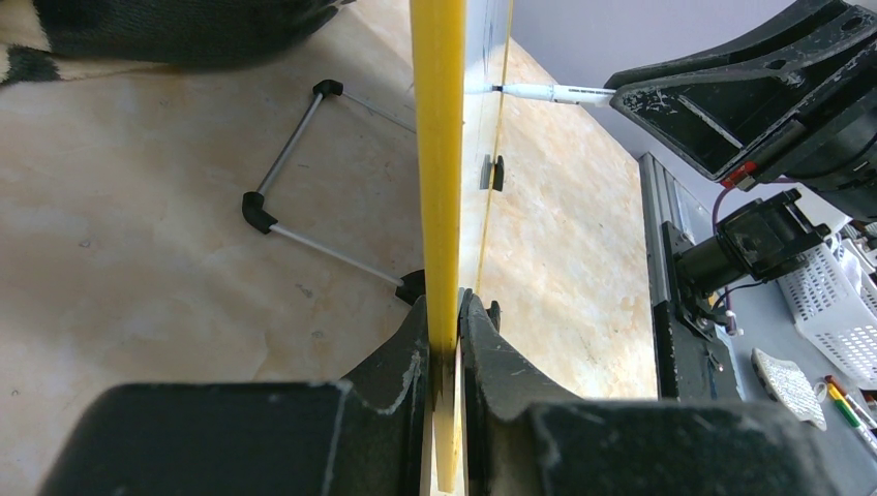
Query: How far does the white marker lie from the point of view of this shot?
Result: That's 25.2 cm.
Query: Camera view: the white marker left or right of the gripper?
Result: right
